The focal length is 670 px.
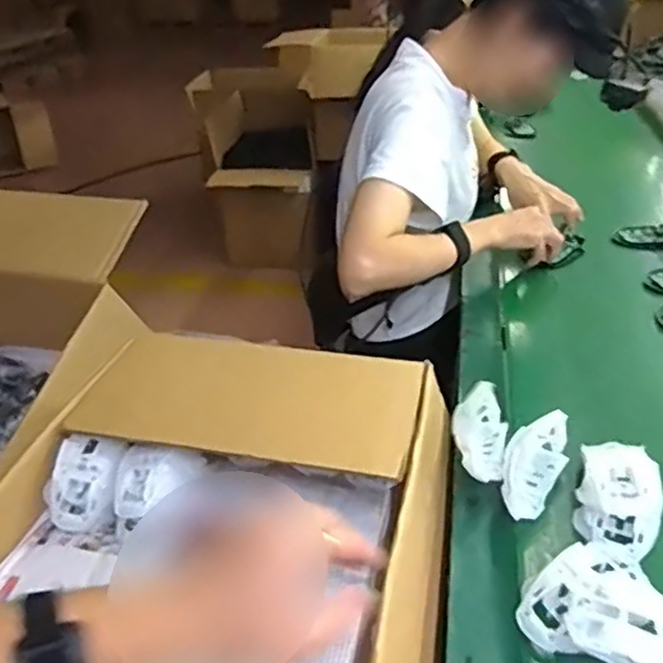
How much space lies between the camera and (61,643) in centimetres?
34.8

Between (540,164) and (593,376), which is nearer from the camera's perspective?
(593,376)

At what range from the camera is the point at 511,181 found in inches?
43.08

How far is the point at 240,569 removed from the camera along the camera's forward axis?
1.260 ft

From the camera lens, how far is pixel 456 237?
887mm

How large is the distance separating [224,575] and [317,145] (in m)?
2.139

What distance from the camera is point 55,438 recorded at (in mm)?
647

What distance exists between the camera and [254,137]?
99.20 inches

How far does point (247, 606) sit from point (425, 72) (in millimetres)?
755

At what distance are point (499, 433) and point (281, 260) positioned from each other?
74.79 inches

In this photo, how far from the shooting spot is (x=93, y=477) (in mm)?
633

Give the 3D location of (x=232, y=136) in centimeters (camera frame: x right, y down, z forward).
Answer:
(-37.1, -72.7, 248.8)

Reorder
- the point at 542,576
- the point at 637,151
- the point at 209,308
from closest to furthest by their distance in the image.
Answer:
the point at 542,576
the point at 637,151
the point at 209,308

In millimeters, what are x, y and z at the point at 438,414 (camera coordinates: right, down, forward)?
(111, 86, 690)

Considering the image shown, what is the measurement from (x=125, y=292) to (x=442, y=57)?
166.4cm

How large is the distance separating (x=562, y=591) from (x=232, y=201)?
6.932 feet

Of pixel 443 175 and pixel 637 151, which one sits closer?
pixel 443 175

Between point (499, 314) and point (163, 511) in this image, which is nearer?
point (163, 511)

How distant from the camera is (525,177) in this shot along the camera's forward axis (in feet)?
3.511

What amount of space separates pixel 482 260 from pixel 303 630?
0.724 metres

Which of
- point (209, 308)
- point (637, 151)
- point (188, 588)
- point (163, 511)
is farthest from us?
point (209, 308)

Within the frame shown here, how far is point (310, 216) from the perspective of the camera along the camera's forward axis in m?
2.454

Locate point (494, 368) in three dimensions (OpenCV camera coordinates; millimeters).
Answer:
(191, 43, 782)
